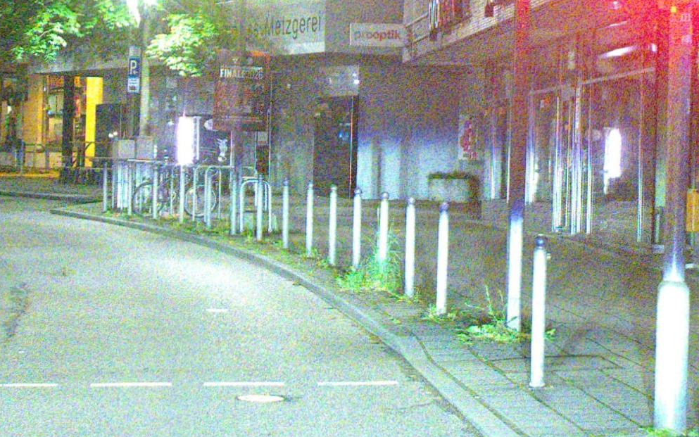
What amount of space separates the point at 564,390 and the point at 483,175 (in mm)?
38426

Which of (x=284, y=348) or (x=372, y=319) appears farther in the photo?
(x=372, y=319)

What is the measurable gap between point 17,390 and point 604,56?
2123 centimetres

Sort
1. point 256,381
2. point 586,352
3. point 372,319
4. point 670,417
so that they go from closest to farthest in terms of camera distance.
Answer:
point 670,417 < point 256,381 < point 586,352 < point 372,319

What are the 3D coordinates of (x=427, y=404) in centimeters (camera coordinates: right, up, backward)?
(45, -108, -1409)

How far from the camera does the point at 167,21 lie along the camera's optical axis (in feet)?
182

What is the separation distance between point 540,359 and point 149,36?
40.0 meters

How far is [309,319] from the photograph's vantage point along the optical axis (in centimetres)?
2009

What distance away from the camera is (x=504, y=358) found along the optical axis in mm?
16356

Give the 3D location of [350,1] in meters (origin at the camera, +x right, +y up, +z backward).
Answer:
(0.02, 4.77, -53.47)

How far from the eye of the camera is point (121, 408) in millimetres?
13787

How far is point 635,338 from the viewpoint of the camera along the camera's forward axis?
1773 cm

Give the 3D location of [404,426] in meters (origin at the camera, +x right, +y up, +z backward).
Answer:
(0.29, -1.11, -12.97)

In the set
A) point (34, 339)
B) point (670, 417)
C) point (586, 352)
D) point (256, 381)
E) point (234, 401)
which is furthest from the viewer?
point (34, 339)

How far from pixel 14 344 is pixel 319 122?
130 ft

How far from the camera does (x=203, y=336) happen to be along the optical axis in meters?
18.5

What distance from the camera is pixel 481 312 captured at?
65.2 ft

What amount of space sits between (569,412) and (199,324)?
6872mm

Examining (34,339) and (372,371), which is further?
(34,339)

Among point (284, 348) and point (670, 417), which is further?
point (284, 348)

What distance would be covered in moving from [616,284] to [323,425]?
11491mm

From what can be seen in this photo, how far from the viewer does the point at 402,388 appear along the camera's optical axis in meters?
14.9

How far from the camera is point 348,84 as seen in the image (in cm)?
5573
